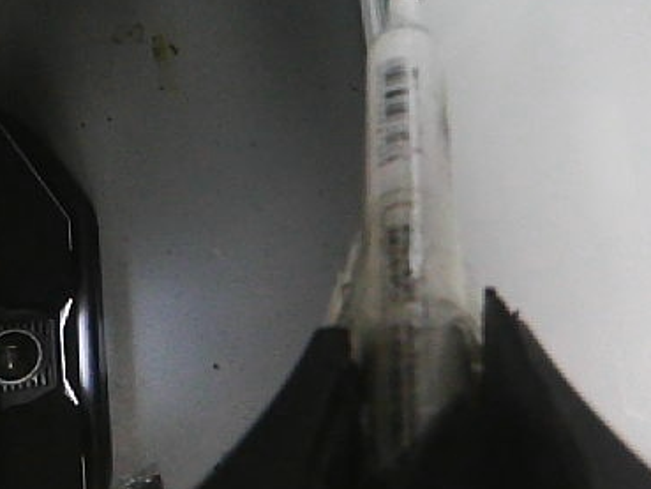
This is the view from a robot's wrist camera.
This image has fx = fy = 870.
* **pixel (210, 129) depth value:** 42.8 inches
* **depth at pixel (491, 440):** 3.4 inches
* **extra depth of pixel (138, 18) over pixel (57, 431):** 6.9 inches
* **depth of pixel (60, 253):** 37.4 inches
* **depth at pixel (82, 318):** 38.2 inches
* **pixel (60, 253) → pixel (491, 440) length:** 36.0 inches
